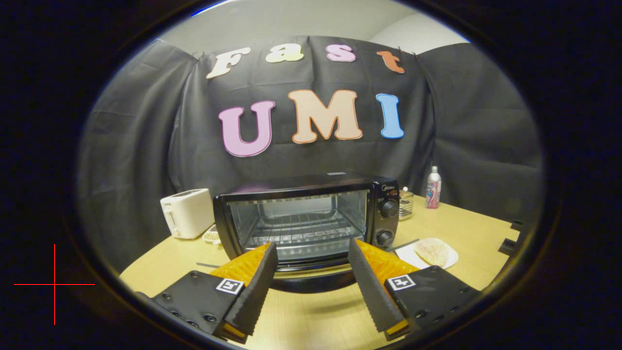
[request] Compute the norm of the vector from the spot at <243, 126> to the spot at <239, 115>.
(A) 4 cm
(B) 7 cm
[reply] B
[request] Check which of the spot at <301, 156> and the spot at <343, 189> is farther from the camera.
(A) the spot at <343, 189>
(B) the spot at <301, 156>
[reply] B
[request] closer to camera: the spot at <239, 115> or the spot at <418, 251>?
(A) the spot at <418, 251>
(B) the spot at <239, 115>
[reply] A
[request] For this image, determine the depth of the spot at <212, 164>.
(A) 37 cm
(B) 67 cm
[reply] B
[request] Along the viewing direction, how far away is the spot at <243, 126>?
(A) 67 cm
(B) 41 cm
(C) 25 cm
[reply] A
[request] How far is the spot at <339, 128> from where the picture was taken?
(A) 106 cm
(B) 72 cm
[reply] B
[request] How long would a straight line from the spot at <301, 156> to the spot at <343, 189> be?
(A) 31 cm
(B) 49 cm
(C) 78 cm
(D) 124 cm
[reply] B
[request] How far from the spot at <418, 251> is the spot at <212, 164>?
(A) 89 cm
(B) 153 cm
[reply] A
